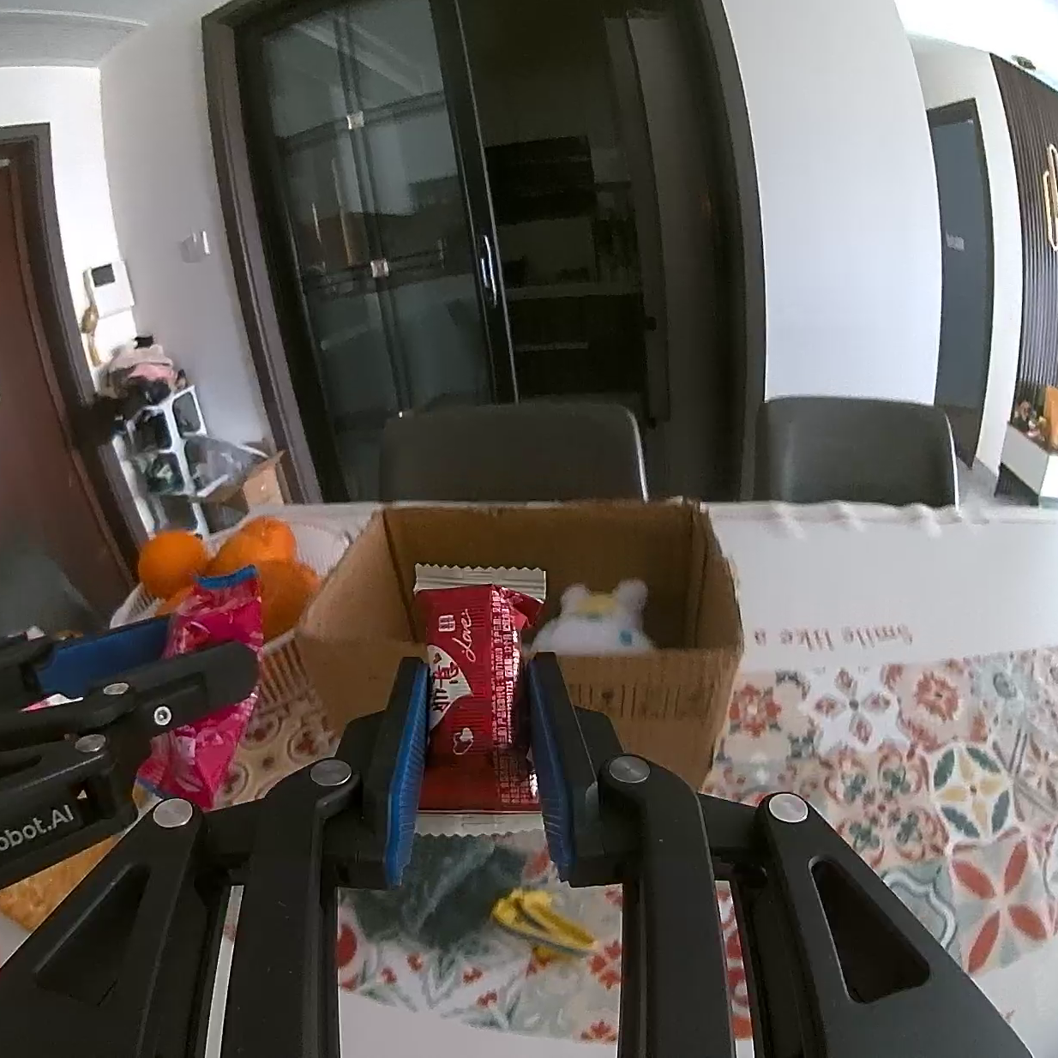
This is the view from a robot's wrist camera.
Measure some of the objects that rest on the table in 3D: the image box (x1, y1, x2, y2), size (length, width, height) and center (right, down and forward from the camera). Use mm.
yellow clip: [492, 888, 596, 953]; [53, 31, 32]; [14, 219, 229] mm

